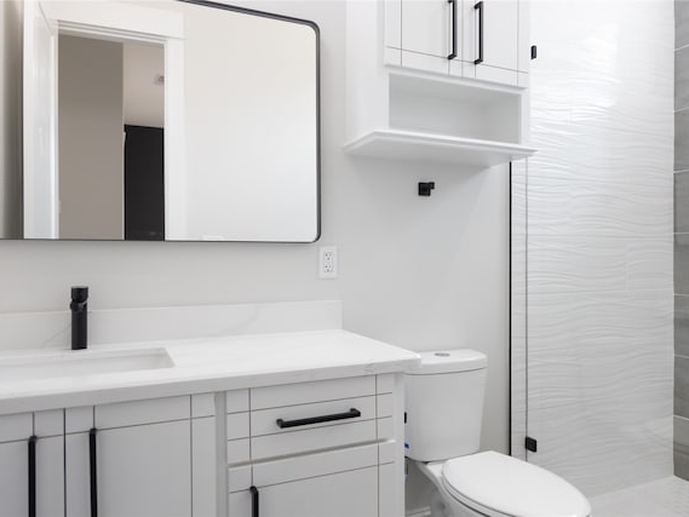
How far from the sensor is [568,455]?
2112mm

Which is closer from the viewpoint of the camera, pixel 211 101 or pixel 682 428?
pixel 682 428

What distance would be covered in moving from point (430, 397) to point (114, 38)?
1533 millimetres

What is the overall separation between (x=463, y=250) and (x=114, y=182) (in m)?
1.29

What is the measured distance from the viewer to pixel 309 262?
1746 millimetres

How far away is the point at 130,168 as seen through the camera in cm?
149

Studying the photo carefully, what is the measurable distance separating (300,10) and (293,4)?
0.03 meters

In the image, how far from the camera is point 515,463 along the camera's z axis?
1.62m

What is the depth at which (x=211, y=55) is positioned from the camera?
1591mm

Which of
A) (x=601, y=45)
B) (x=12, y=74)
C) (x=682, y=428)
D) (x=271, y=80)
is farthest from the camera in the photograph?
(x=601, y=45)

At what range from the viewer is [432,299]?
6.36ft

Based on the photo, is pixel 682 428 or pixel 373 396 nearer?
pixel 682 428

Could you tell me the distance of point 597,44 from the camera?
2.09 m

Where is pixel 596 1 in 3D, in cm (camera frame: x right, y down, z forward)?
(105, -107, 209)

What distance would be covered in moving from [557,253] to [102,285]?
172 cm

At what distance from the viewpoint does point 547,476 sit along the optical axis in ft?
4.99

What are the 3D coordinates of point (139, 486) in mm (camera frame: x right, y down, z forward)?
(-442, 492, 1059)

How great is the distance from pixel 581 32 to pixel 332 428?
1.90 m

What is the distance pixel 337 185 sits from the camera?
5.84 feet

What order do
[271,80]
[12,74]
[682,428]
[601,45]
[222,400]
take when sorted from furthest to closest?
[601,45], [271,80], [12,74], [222,400], [682,428]

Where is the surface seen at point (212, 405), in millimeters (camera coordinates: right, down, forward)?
(-301, 334, 1121)

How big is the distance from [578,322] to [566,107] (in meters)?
0.90
